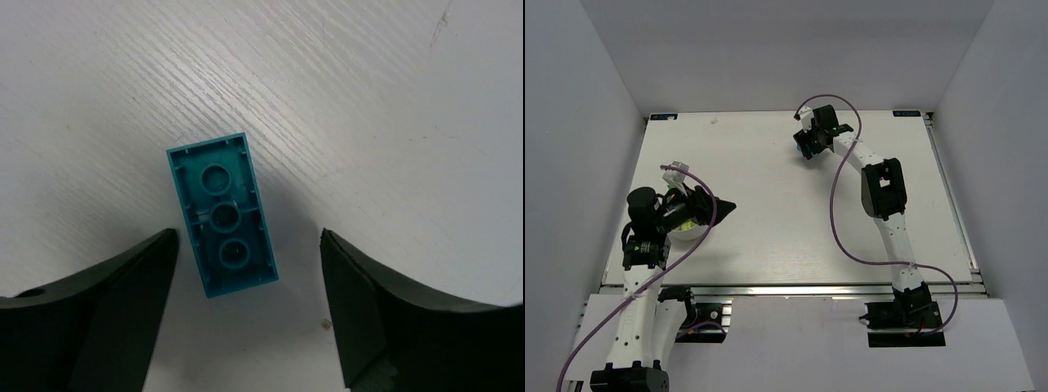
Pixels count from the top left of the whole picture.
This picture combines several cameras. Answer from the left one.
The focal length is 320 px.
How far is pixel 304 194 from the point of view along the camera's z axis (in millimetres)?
155

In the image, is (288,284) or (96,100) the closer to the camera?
(96,100)

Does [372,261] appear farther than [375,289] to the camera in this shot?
Yes

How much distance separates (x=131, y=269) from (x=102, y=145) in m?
0.069

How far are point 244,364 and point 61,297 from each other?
0.120 meters

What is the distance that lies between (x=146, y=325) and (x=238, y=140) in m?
0.077

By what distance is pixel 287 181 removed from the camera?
15.3 centimetres

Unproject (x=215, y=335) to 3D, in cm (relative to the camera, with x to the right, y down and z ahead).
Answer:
(-2.4, 6.8, 16.1)

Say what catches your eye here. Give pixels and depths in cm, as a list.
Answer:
- cyan brick [222,214]: 13.2 cm

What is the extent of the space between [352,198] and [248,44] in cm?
8.7

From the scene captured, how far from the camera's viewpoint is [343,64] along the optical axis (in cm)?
14.8

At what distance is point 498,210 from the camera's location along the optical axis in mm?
170

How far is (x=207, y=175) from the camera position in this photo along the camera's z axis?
0.128 metres

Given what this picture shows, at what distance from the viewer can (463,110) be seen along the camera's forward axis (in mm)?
159

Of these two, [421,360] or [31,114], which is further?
[31,114]

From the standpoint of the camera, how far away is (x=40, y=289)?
0.080 metres

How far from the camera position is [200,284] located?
0.156 meters

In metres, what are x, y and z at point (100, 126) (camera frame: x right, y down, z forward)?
(-0.071, -0.033, 0.139)
